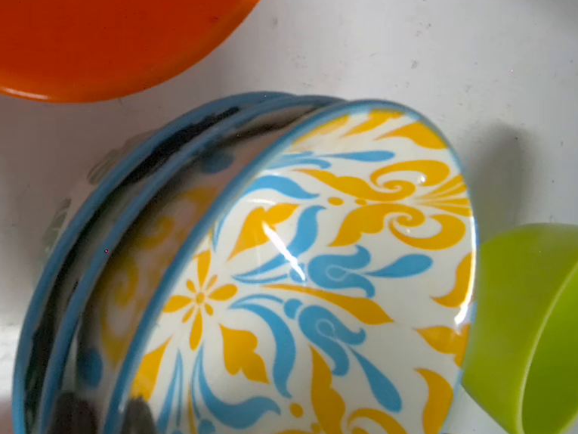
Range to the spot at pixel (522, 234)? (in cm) 32.2 cm
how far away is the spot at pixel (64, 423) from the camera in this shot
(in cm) 8.4 cm
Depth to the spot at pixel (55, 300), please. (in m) 0.094 m
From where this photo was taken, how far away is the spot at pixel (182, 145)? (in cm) 10.2 cm
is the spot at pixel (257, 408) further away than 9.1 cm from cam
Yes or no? Yes
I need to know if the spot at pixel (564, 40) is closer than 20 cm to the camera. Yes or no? No
